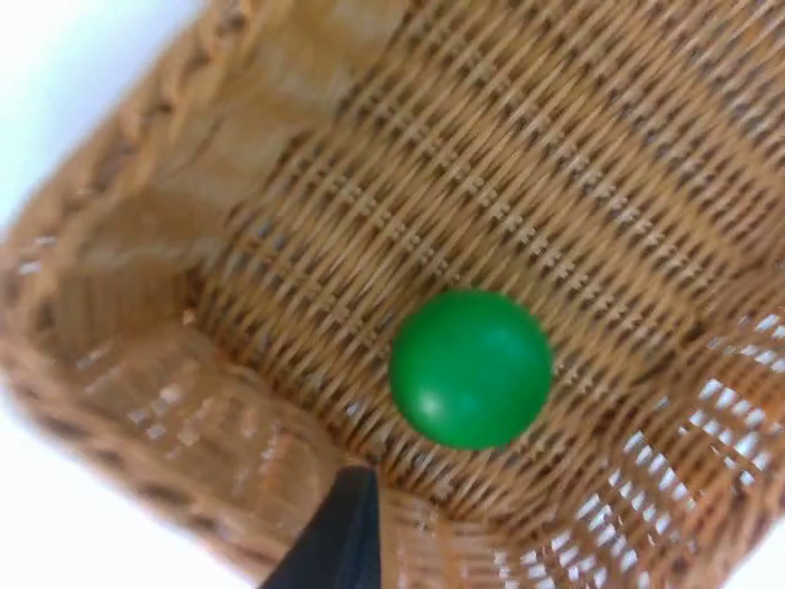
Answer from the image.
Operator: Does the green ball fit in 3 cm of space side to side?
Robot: No.
